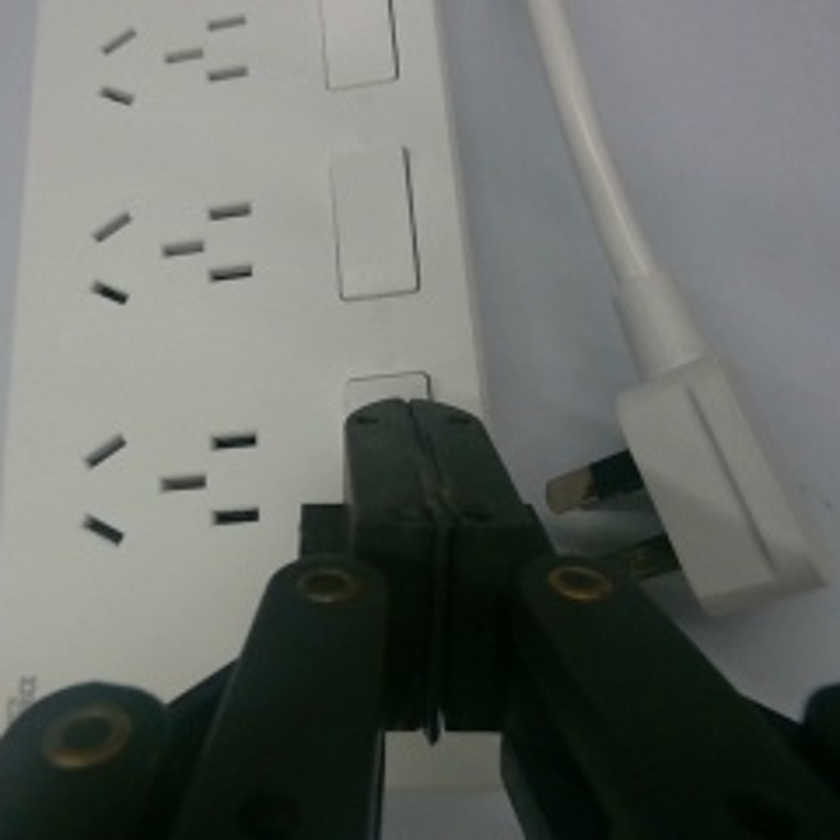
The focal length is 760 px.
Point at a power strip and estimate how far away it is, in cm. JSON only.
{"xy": [243, 253], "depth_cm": 13.6}
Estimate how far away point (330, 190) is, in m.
0.14
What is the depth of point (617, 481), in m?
0.12
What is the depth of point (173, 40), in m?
0.15
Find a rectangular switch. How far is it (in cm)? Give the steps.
Position in the image: (369, 180)
Endpoints: (338, 226), (412, 219)
Apparent size = sqrt((412 - 338)^2 + (226 - 219)^2) = 74 px
True size ≈ 1.3 cm
Distance from the camera = focal length * true size / apparent size = 760 * 1.3 / 74 = 13.4 cm
